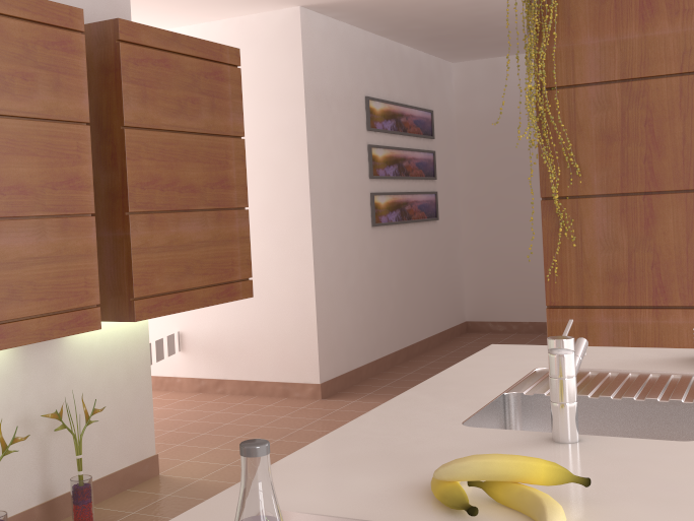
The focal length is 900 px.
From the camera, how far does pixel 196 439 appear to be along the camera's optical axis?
488 cm

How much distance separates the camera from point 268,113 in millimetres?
5779

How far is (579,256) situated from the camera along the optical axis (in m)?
3.31

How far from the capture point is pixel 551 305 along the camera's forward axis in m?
3.37

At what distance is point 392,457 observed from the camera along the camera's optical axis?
147cm

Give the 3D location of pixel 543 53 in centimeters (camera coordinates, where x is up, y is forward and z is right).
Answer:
(75, 328, 71)

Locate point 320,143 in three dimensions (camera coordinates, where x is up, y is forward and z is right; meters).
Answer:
(0.76, 5.84, -0.18)

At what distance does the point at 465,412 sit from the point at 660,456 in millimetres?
424

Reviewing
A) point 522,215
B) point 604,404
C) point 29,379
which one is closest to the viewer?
point 604,404

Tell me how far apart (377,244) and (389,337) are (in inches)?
28.3

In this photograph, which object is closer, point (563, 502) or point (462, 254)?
point (563, 502)

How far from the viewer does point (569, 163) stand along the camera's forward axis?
10.8 feet

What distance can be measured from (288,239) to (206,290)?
1837 mm

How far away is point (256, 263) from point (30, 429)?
100 inches

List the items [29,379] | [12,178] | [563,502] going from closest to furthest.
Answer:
1. [563,502]
2. [12,178]
3. [29,379]

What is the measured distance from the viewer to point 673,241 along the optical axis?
3.17 metres

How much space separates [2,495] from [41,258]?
973mm

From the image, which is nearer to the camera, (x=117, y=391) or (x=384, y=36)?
(x=117, y=391)

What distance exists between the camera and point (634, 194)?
10.6 ft

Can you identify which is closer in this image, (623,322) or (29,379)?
(623,322)

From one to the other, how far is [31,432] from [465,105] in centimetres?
573

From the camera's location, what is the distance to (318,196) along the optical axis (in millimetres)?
5794

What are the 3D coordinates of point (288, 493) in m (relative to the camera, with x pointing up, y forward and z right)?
(-0.33, 1.31, -0.08)
